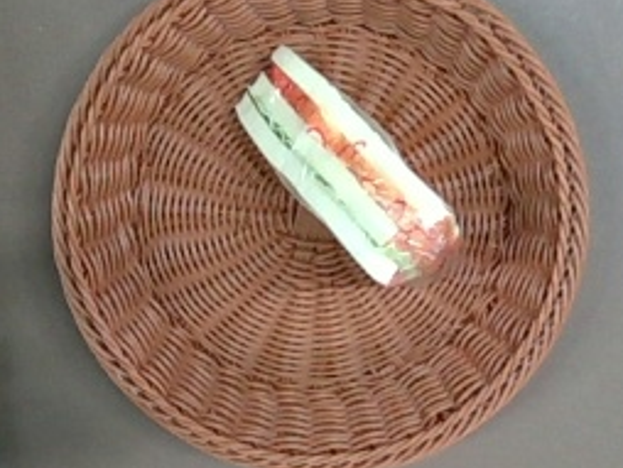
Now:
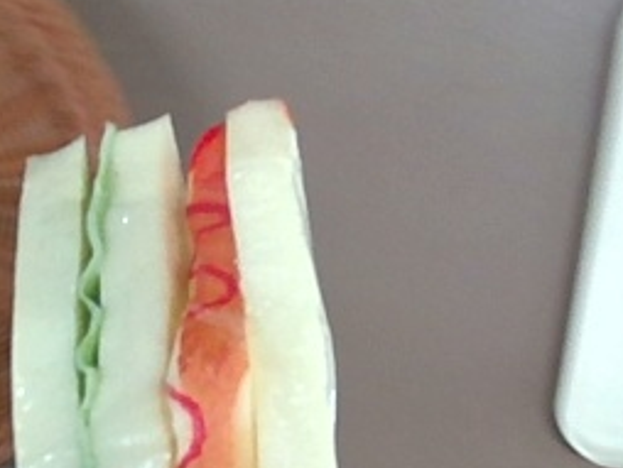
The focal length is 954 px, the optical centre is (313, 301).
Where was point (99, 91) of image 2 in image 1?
[544, 89]
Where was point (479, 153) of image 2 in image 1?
out of view
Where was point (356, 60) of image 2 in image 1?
out of view
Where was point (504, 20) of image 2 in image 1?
out of view
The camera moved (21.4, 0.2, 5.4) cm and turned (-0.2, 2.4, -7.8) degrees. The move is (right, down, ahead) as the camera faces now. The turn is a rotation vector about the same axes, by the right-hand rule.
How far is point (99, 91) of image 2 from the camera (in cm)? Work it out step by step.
Match in image 1: (544, 89)
Lens distortion: small
With the camera's turn undone = (544, 89) rotated by (0.2, -2.4, 7.8) degrees = (529, 118)
Shift in x = 529 − 99 = 430 px
Pixels from centre = 529 − 313 = 216 px
Depth = (focal length × move right − pixels from centre × move ahead) / shift = (954 × 21.4 − 216 × 5.4) / 430 = (20415.6 − 1166.4) / 430 = 19249.2 / 430 = 44.8 cm
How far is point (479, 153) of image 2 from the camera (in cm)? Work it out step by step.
Match in image 1: out of view, so can't triangulate
Depth by eye ≈ 50.6 cm
